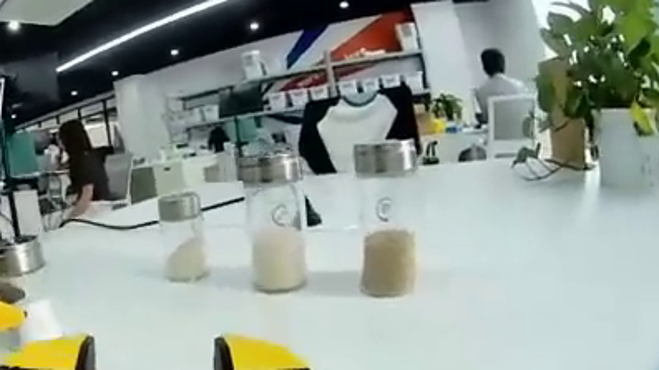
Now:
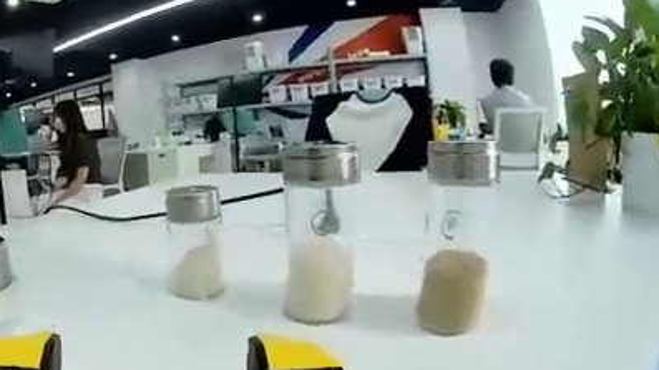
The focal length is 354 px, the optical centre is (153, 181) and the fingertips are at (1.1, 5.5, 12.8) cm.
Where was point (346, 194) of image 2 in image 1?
[294, 191]
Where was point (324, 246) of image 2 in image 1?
[280, 233]
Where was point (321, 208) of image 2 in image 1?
[279, 203]
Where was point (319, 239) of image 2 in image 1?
[278, 229]
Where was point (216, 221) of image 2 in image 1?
[198, 220]
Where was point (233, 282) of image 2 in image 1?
[214, 267]
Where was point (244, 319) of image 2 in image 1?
[223, 293]
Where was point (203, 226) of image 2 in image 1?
[188, 224]
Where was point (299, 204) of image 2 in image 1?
[257, 202]
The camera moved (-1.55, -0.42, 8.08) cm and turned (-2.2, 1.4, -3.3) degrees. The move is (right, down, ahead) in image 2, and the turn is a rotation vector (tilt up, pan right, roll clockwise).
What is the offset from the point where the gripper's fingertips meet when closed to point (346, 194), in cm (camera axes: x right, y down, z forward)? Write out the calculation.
Match in image 1: (294, 191)
Lens distortion: too large to triangulate
Depth by eye ~ 19.9 cm
Right of the camera ~ 12.1 cm
Down from the camera ~ 0.9 cm
Offset = (right, down, depth) - fingertips = (12.1, 0.9, 19.9) - (1.1, 5.5, 12.8) = (11.0, -4.6, 7.1) cm
Would closing now pinch that exact spot? no
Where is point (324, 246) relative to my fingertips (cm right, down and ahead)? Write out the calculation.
Match in image 1: (280, 233)
Lens distortion: too large to triangulate
Depth by eye ~ 20.6 cm
Right of the camera ~ 11.0 cm
Down from the camera ~ 4.2 cm
Offset = (right, down, depth) - fingertips = (11.0, 4.2, 20.6) - (1.1, 5.5, 12.8) = (9.9, -1.3, 7.8) cm
Would closing now pinch that exact spot? no
